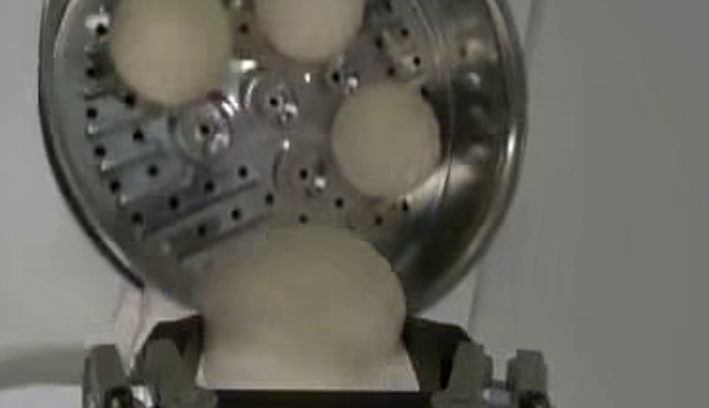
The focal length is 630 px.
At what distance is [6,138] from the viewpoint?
461 millimetres

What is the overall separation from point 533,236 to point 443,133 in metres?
0.19

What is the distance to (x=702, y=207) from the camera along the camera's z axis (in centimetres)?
62.0

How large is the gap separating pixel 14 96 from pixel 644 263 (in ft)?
1.83

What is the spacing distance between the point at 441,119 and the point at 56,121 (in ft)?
0.86

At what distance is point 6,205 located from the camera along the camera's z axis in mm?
458

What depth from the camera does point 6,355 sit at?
45.1 cm

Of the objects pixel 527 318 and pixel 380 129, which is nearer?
pixel 380 129

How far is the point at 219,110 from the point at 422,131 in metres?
0.13

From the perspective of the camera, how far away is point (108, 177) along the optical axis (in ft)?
1.17

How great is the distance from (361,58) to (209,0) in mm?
125

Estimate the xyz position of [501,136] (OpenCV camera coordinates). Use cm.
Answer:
(9.0, -4.3, 40.9)

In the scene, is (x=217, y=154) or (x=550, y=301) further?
(x=550, y=301)

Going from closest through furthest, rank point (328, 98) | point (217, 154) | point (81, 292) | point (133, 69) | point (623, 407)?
point (133, 69)
point (217, 154)
point (328, 98)
point (81, 292)
point (623, 407)

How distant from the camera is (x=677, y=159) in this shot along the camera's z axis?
61.2 centimetres

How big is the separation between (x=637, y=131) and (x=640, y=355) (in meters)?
0.20

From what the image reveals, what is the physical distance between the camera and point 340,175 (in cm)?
42.5

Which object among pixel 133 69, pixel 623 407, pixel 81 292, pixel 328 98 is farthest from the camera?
pixel 623 407

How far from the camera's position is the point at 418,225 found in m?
0.44

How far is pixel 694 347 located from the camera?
0.60m

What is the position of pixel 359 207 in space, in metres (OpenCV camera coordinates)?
(0.001, 0.002, 0.429)

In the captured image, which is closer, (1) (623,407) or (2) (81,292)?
(2) (81,292)

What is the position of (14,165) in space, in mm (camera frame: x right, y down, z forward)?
(-268, -30, 463)
